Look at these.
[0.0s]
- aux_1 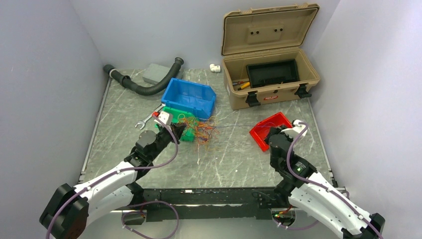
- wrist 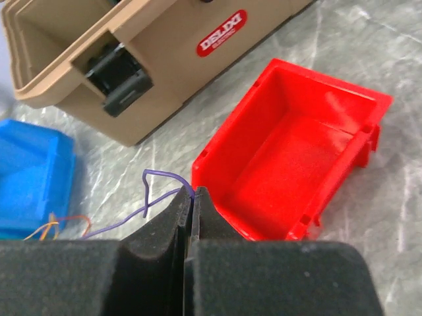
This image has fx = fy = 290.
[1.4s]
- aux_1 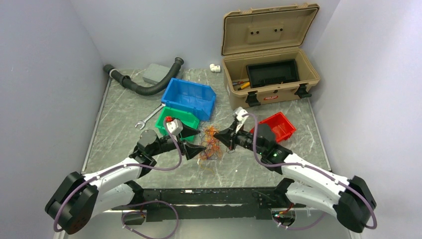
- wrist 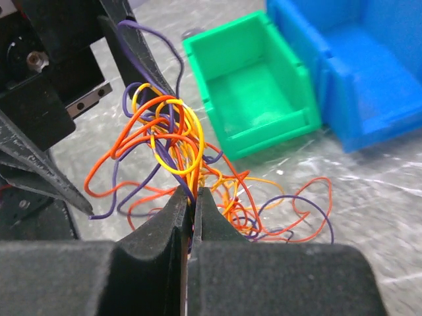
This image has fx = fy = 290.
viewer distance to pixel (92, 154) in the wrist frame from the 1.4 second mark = 438 mm
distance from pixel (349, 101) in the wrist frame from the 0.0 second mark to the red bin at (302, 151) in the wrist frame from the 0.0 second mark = 80 mm
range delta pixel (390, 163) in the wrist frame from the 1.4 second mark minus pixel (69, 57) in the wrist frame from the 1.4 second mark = 131 mm
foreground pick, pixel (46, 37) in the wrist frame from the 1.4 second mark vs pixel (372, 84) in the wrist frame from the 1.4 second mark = pixel (46, 37) in the wrist frame from the 1.4 second mark
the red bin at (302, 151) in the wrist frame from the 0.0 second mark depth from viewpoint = 323 mm
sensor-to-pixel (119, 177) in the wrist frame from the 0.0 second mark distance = 418 mm
